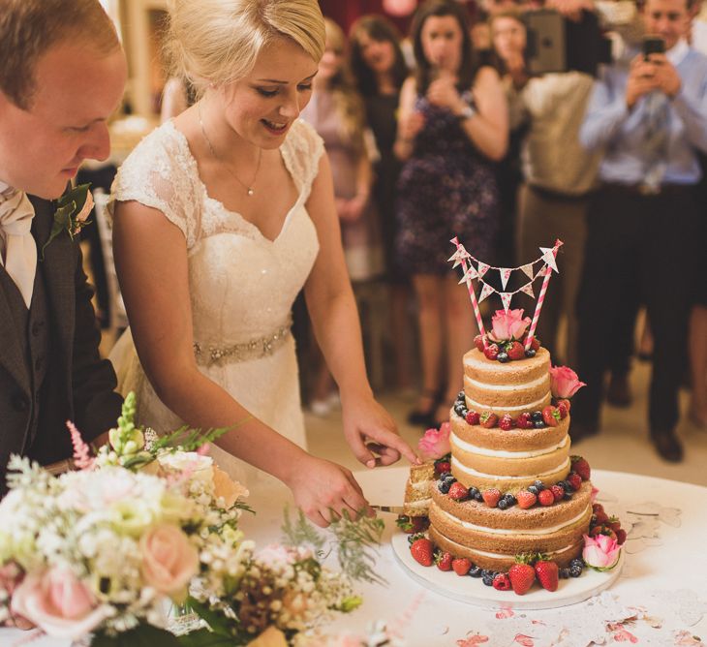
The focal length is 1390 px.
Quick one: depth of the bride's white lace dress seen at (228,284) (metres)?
Around 2.2m
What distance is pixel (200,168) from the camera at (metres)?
Around 2.2m
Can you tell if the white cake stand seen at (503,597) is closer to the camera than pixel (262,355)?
Yes
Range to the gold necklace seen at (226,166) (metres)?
Around 2.2m
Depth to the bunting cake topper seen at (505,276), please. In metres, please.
Around 1.9m
